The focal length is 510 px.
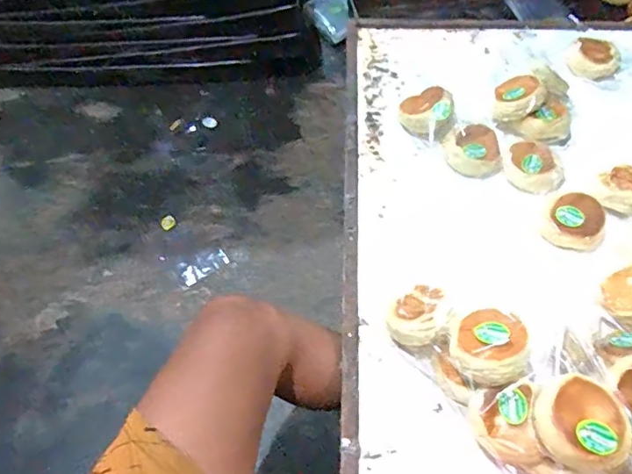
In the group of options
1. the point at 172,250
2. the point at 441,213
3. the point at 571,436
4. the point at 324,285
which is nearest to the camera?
the point at 571,436

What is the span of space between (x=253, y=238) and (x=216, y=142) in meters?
0.472

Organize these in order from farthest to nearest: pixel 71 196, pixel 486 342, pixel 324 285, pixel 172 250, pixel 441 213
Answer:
1. pixel 71 196
2. pixel 172 250
3. pixel 324 285
4. pixel 441 213
5. pixel 486 342

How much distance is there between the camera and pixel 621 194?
2.440 feet

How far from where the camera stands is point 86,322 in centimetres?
111.4

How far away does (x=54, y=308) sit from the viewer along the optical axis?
1.130 m

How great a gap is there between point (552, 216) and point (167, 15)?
1029mm

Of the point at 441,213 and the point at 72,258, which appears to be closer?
the point at 441,213

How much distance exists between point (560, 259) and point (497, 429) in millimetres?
295

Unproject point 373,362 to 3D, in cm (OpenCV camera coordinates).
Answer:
(7.4, 16.1, 65.6)

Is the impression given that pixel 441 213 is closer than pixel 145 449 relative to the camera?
No

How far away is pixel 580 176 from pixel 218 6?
0.928 meters

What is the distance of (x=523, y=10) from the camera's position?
1404 millimetres

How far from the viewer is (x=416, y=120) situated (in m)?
0.839

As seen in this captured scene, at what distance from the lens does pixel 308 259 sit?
107.8 centimetres

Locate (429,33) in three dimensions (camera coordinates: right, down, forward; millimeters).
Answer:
(230, -409, 1020)

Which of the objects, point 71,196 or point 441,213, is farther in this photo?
point 71,196

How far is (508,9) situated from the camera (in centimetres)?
140.8

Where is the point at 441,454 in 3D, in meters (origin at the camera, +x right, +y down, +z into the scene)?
(0.148, 0.255, 0.594)

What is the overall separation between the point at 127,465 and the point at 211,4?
3.570ft

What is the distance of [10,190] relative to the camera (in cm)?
138.1

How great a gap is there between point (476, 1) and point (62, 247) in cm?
124.7

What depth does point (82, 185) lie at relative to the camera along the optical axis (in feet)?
4.361
